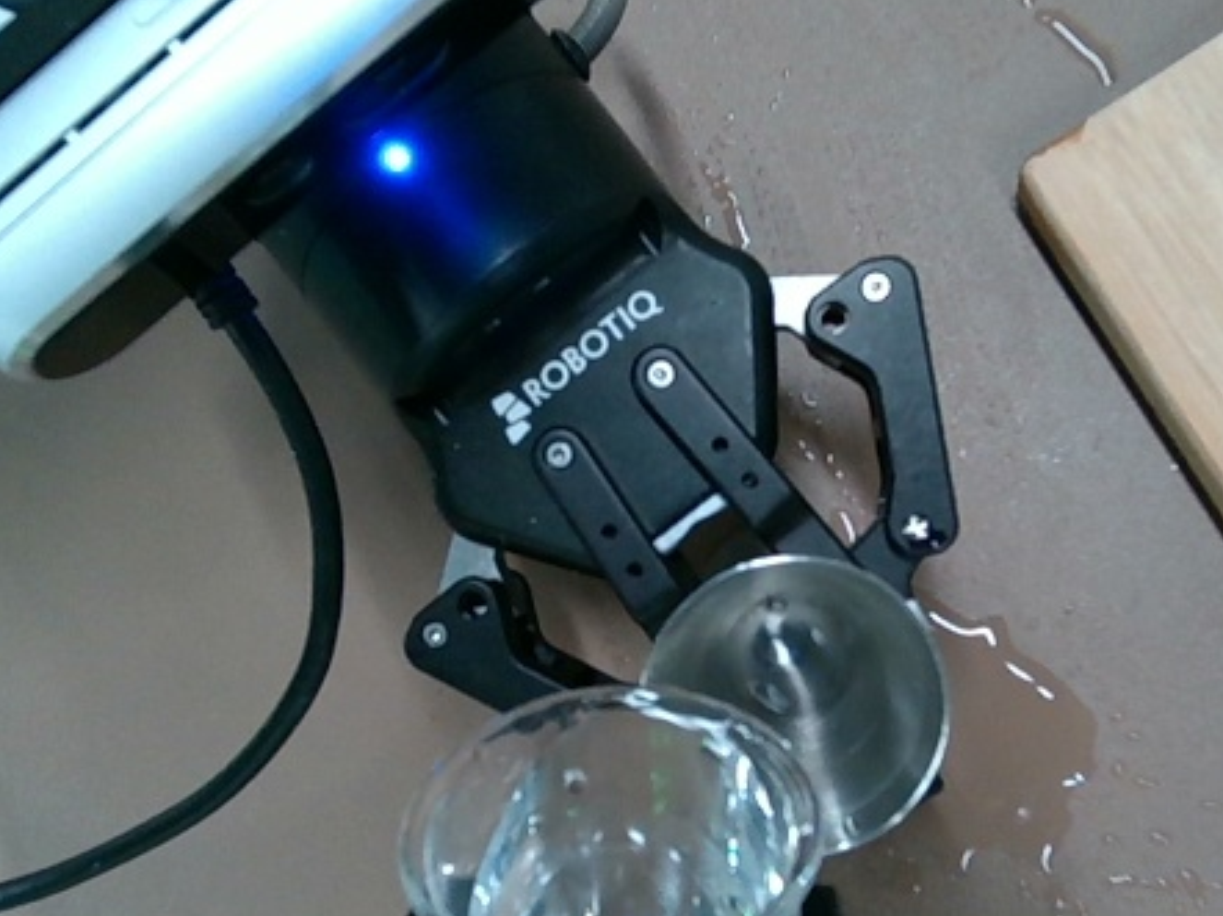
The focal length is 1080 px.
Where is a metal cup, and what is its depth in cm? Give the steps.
Position in the image: (801, 643)
Opposite edges: (710, 582), (931, 783)
Span in pixels = √((931 - 710)² + (783 - 582)²) = 299 px
Actual span ≈ 5.1 cm
Depth = focal length × actual span / span in pixels = 1080 × 5.1 / 299 = 18.4 cm
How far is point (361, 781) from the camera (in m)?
0.307
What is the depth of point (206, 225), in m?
0.139
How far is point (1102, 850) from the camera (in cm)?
26.1
